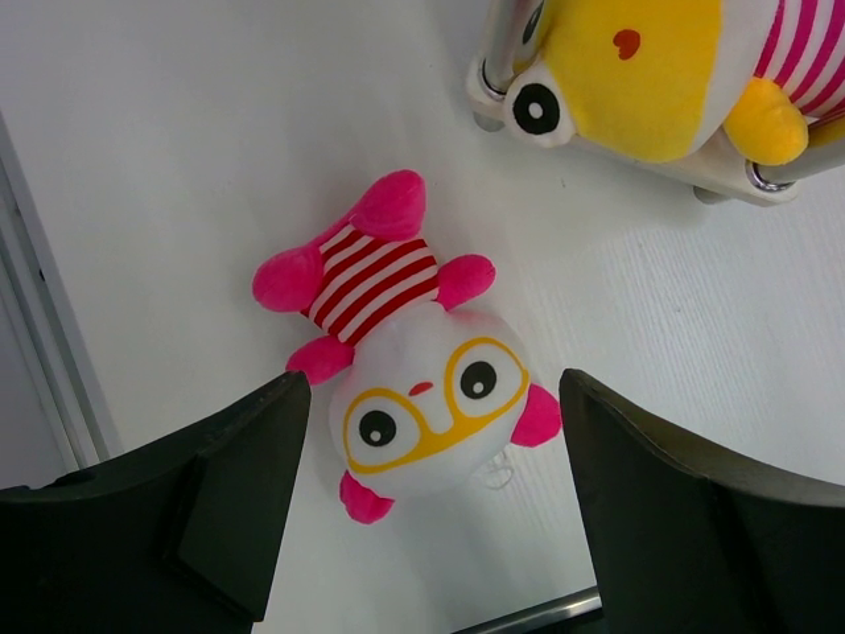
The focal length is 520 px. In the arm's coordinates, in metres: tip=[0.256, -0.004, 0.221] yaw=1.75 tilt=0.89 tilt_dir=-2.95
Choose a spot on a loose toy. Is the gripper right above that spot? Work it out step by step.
Loose toy: at (416, 396)
Going straight down, the gripper lands at: (439, 358)
Gap right in the image ≈ -0.012 m
Gap up in the image ≈ -0.020 m
Image right, in the arm's axes = (cos(yaw), sin(yaw)) = (cos(1.75), sin(1.75)) = (-0.178, 0.984)
Image up, in the arm's axes = (-sin(yaw), cos(yaw)) = (-0.984, -0.178)
Move = gap right × image right + gap up × image up = -0.012 × (-0.178, 0.984) + (-0.020) × (-0.984, -0.178) = (0.022, -0.008) m
Goal = tip + move = (0.256, -0.004) + (0.022, -0.008) = (0.278, -0.012) m
Length of the move = √(0.022² + (-0.008)²) = 0.023 m
Lined up (within 0.02 m)? 0.023 ≥ 0.02, so no
